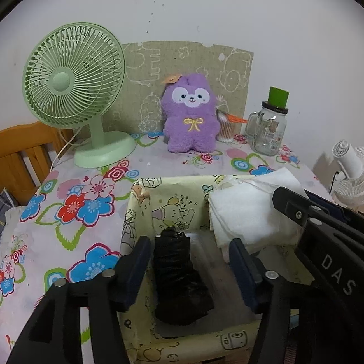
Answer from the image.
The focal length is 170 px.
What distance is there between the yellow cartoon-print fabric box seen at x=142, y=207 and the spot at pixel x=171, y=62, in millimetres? Straight line: 430 millimetres.
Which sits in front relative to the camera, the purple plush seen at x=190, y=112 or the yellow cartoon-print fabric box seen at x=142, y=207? Looks like the yellow cartoon-print fabric box.
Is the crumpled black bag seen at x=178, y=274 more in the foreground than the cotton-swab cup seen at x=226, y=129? Yes.
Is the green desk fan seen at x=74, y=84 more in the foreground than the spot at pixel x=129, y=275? No.
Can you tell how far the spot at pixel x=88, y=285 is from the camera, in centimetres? Looks like 6.4 centimetres.
